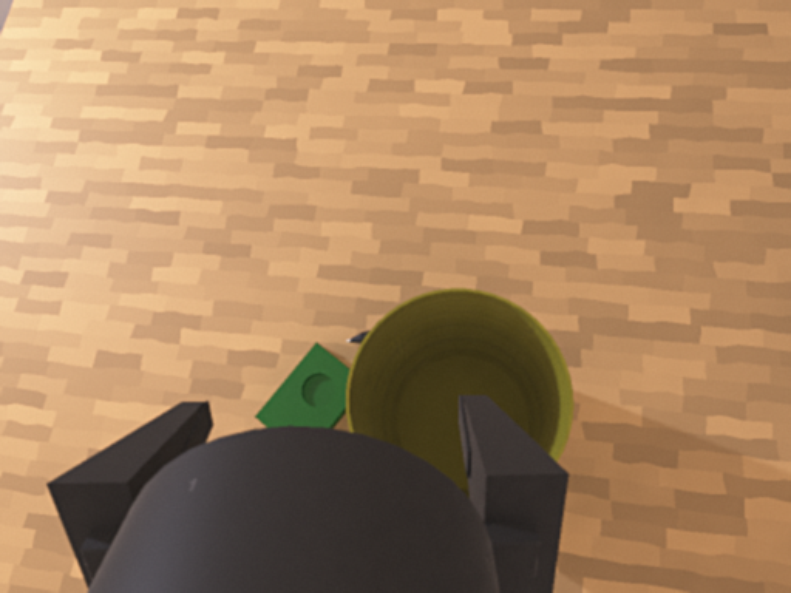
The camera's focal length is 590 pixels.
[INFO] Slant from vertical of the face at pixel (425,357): 10 degrees
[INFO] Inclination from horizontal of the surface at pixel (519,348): 87 degrees
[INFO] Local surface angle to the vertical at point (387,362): 3 degrees
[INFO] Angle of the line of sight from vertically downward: 19 degrees
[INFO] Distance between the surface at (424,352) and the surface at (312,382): 3 in
